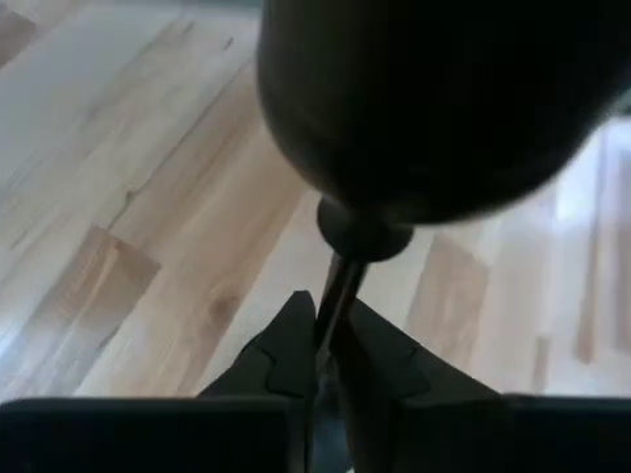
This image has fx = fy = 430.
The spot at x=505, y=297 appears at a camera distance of 29.5 cm.
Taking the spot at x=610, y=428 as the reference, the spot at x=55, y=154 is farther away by 18.0 cm.
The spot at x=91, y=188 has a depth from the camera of 21.6 cm.
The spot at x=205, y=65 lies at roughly 28.5 cm from the camera.
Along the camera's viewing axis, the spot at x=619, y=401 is 3.7 cm out.
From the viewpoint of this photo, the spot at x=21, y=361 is 17.3 cm away.
